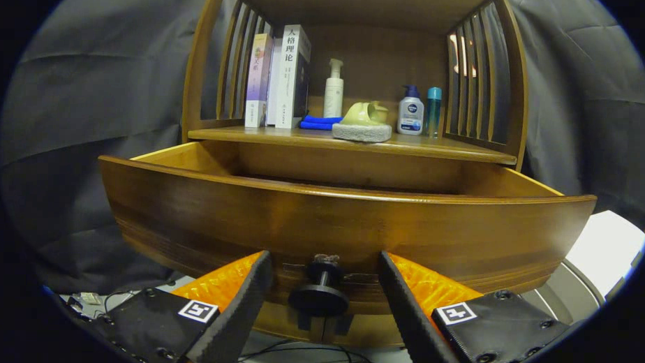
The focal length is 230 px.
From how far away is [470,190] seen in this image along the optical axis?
0.368 m

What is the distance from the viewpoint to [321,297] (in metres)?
0.116

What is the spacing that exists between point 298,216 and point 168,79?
3.125 ft

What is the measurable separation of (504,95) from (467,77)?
0.150 m

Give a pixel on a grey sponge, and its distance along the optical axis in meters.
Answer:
(364, 122), 0.288 meters

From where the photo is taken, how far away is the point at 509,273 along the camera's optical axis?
0.438 ft

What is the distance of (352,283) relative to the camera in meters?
0.149

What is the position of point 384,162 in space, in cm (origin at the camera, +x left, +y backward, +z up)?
(-12.4, -44.3, 4.3)

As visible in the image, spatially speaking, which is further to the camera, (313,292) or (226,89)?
(226,89)

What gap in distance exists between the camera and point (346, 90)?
0.601m

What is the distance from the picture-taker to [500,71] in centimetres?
28.2

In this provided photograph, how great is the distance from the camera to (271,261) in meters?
0.151

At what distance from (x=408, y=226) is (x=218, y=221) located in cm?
12.8

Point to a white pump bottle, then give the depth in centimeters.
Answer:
(334,89), 50.9 centimeters

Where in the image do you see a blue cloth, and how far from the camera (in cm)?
(319, 125), 47.2 cm

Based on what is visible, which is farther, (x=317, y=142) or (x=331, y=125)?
(x=331, y=125)

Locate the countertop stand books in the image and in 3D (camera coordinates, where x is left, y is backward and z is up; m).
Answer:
(282, 77), at (0.088, -0.430, 0.249)

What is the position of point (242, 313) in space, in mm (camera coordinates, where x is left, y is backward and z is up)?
(37, -83, -69)

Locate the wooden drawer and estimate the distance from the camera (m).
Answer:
[341,223], 0.136 m

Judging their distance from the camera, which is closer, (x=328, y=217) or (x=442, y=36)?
(x=328, y=217)

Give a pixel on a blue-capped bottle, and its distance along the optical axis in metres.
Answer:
(410, 110), 0.503 metres

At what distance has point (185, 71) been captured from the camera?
72.9 centimetres

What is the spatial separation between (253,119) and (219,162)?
12.8 centimetres
